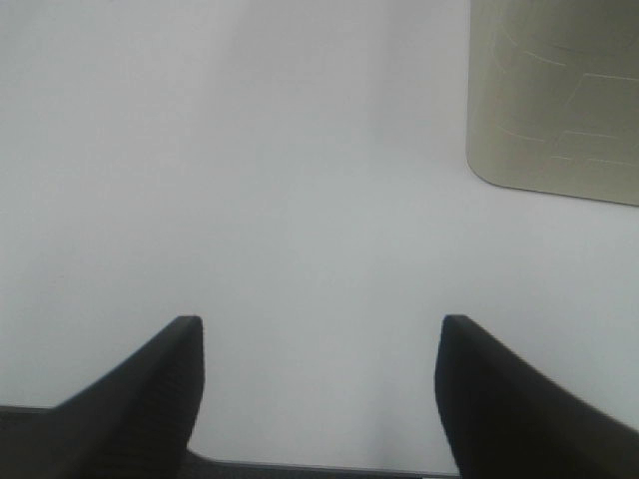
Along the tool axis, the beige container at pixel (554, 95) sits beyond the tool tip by 0.23 m.
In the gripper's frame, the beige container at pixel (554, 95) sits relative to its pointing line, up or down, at 0.03 m up.
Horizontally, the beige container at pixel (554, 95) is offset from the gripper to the right.
